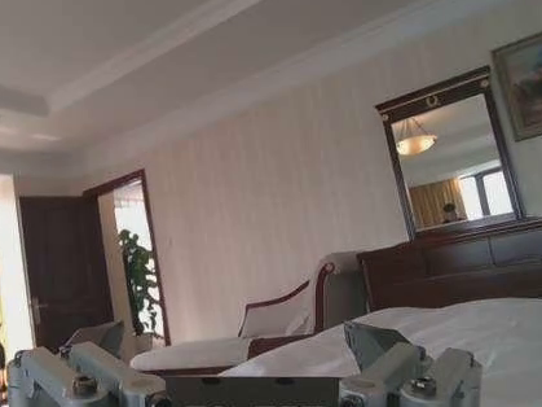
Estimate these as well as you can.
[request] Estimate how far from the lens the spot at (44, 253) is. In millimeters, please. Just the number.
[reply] 4723
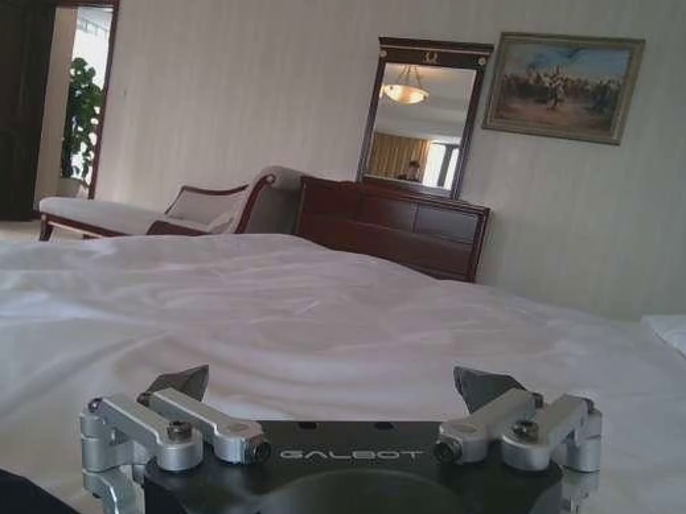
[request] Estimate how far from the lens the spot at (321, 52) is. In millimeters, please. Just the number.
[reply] 3724
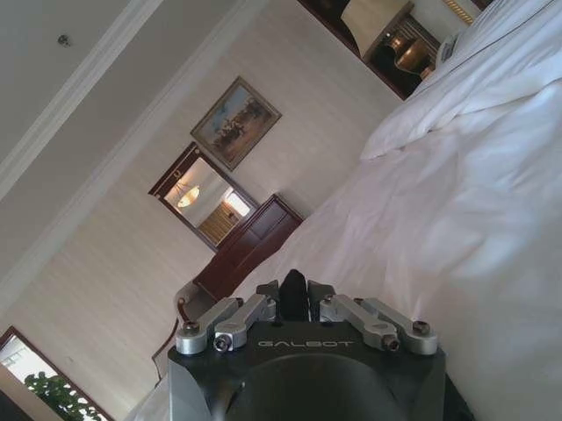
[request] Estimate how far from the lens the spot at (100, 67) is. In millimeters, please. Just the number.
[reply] 2671
